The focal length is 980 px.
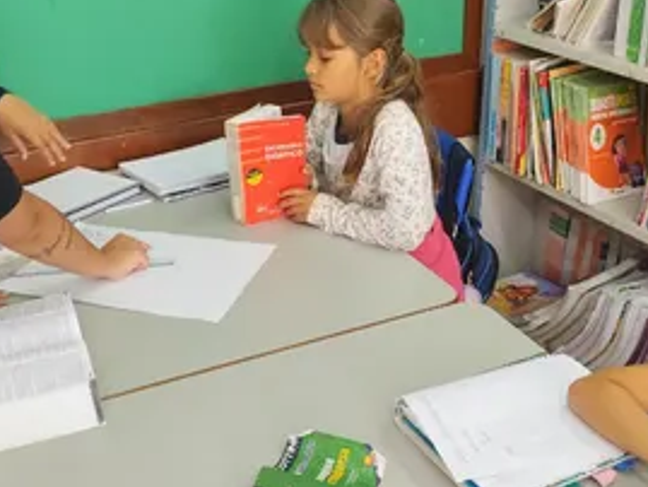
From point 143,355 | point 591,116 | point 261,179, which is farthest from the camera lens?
point 591,116

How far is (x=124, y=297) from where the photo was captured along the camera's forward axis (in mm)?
1462

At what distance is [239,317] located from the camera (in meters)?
1.42

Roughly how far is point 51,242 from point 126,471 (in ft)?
1.34

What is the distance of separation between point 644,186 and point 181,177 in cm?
102

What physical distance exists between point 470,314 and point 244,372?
13.5 inches

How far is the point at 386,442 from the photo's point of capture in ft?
3.66

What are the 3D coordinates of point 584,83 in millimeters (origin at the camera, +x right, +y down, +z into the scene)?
(573, -351, 2176)

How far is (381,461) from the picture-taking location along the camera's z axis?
1059 millimetres

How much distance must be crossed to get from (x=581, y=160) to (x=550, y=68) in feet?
0.73

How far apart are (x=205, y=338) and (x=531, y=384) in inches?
18.0

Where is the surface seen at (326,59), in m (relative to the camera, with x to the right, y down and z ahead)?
(0.00, -0.34, 1.83)

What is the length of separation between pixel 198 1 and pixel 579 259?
1.21m

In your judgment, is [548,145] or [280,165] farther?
[548,145]

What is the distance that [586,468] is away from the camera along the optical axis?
1022 millimetres

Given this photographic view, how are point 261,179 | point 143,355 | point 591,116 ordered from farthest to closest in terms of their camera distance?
point 591,116 → point 261,179 → point 143,355

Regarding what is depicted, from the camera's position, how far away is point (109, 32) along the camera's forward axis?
1.98 meters

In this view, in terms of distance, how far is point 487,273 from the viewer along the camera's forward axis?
2.11 meters

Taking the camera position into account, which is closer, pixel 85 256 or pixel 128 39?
pixel 85 256

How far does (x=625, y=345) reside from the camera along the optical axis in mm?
2193

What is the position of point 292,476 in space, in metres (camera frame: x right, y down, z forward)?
(-0.03, 0.25, 1.04)

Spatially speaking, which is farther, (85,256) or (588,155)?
(588,155)

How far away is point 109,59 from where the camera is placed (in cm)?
200
